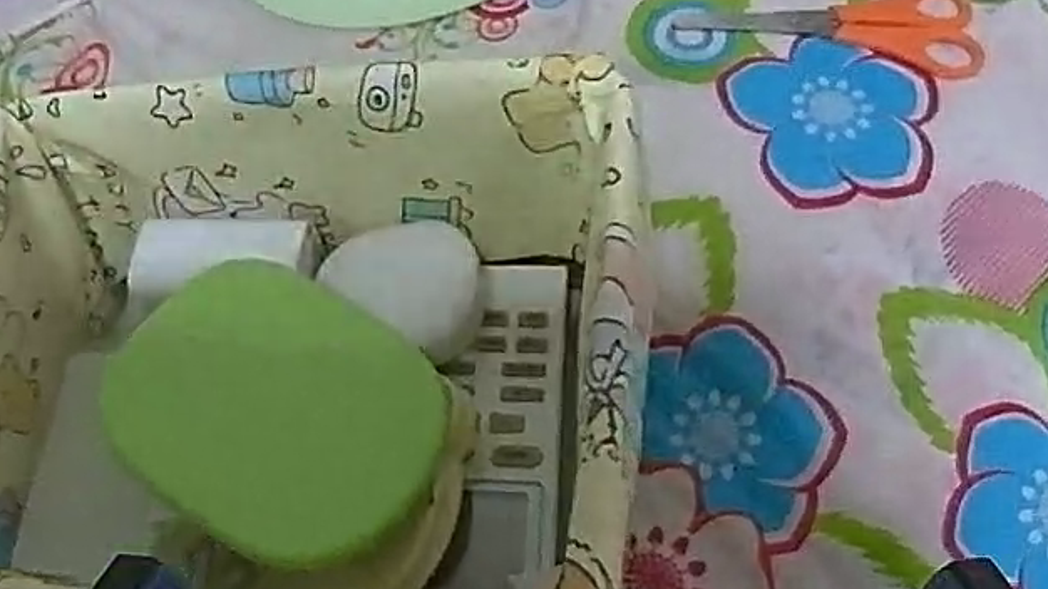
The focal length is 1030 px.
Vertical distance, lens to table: 0.290 metres.
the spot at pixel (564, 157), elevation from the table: 0.070 metres.
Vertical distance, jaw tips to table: 0.161 metres.
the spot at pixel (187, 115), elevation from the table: 0.090 metres.
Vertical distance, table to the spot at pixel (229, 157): 0.074 metres.
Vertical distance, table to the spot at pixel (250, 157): 0.074 metres.
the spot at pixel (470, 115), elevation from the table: 0.087 metres.
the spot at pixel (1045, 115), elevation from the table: 0.000 metres.
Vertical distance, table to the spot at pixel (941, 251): 0.000 metres.
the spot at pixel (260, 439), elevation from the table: 0.065 metres.
